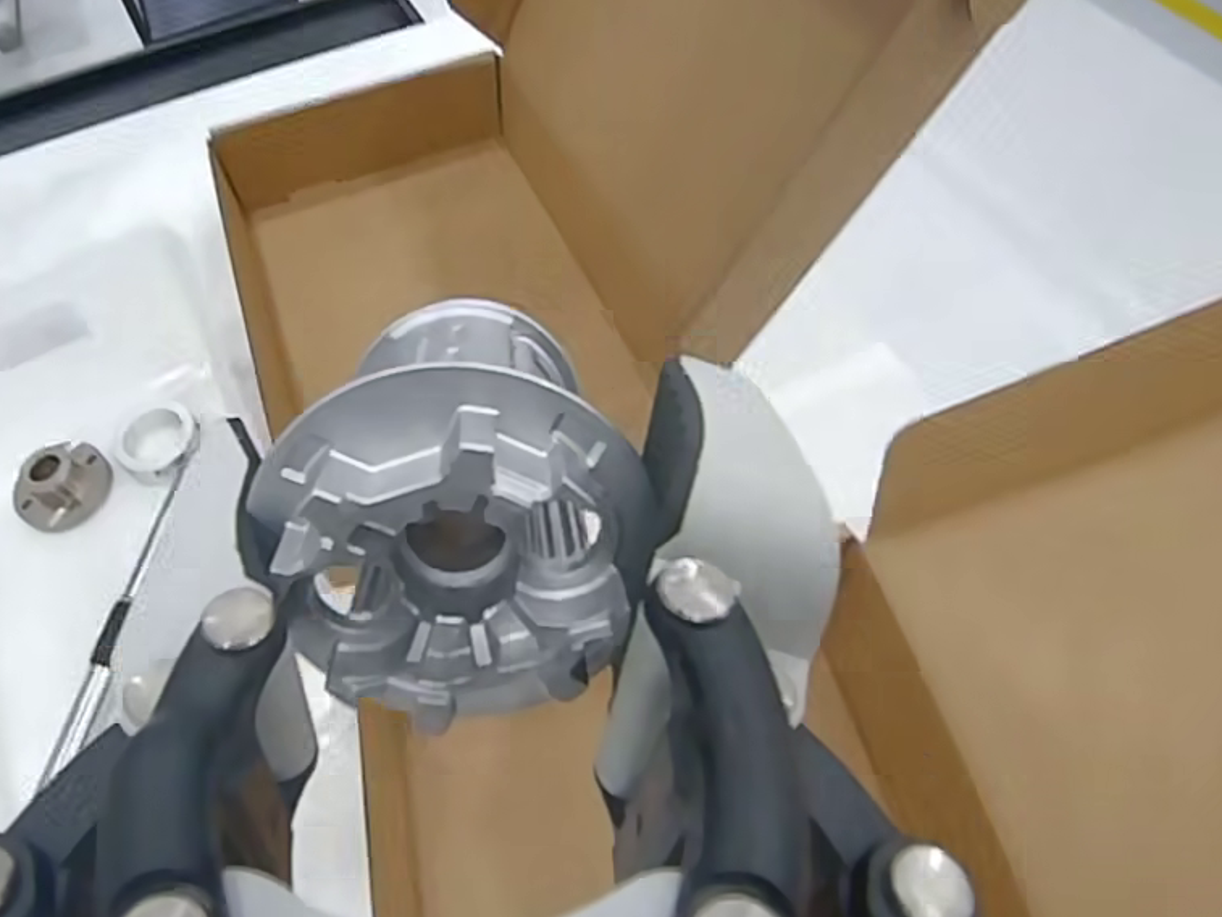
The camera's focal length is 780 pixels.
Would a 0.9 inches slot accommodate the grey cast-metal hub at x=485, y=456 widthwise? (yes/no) No
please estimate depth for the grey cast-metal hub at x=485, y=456 Roughly 3.9 inches
